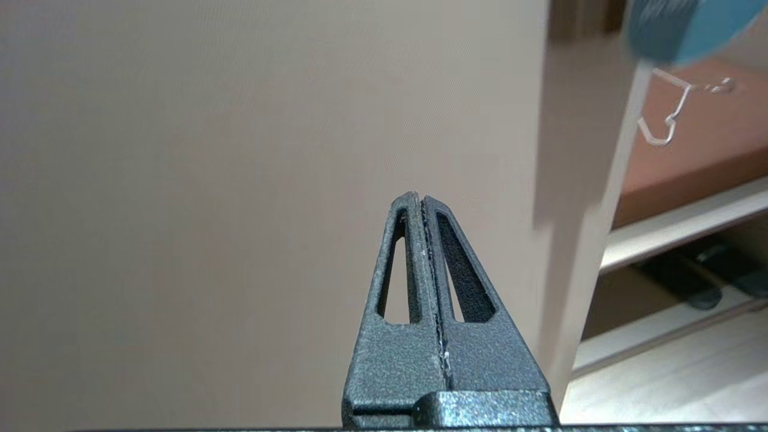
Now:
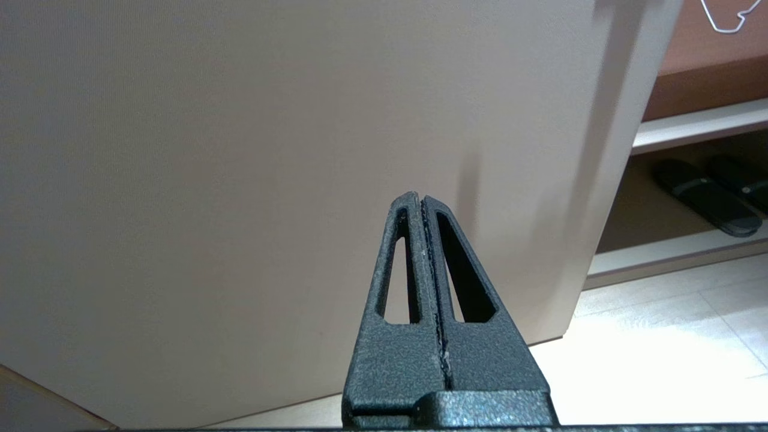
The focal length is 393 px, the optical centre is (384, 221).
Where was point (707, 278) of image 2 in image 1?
[681, 354]
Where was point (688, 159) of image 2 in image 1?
hidden
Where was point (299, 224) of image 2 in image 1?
out of view
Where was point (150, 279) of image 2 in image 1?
out of view
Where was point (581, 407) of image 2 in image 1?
out of view
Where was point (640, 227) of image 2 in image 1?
[609, 308]
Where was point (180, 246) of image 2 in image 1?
out of view
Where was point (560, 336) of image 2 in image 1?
out of view
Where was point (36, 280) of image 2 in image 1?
out of view
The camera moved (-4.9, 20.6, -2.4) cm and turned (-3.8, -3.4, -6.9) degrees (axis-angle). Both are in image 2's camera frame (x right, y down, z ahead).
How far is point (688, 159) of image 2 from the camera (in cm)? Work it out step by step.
In image 1: hidden, so can't triangulate
Estimated depth ~ 109.1 cm
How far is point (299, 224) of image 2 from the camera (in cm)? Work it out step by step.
In image 1: out of view, so can't triangulate
Estimated depth ~ 50.6 cm
